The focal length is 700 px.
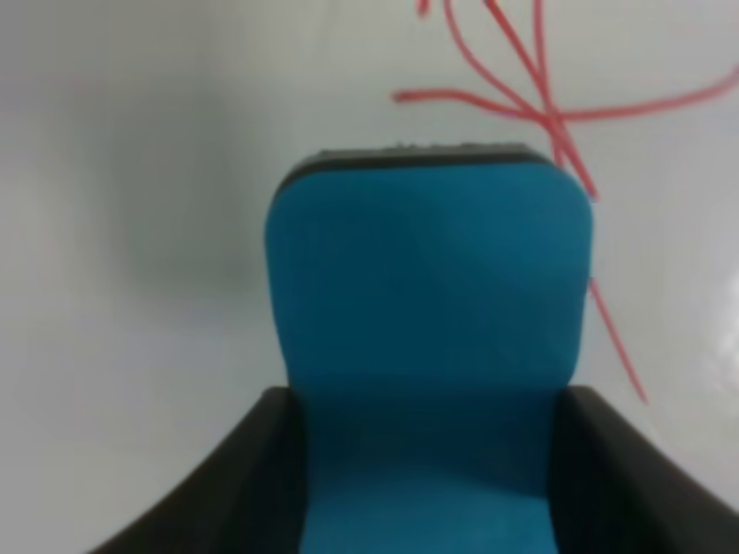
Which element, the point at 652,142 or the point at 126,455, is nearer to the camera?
the point at 652,142

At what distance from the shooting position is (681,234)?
6.47 inches

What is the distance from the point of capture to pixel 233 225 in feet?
0.549

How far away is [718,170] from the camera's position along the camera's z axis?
0.161 meters

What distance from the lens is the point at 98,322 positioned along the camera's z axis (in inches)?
6.95

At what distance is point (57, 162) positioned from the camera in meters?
0.164

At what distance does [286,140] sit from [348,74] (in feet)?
0.067

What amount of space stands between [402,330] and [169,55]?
0.301 feet

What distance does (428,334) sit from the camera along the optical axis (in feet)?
0.351

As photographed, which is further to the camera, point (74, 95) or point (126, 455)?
point (126, 455)

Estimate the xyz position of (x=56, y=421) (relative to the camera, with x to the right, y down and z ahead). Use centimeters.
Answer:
(-8.3, 4.0, 18.9)

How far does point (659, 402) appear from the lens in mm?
181

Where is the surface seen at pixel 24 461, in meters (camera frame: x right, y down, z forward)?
(-0.094, 0.052, 0.195)

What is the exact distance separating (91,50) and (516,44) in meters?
0.095

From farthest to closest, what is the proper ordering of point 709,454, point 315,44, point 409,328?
point 709,454, point 315,44, point 409,328

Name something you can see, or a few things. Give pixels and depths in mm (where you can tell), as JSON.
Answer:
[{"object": "notes", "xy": [544, 110]}, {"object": "eraser", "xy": [427, 346], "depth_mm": 108}]

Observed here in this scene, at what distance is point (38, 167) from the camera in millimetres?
165

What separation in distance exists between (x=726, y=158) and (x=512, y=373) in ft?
0.290
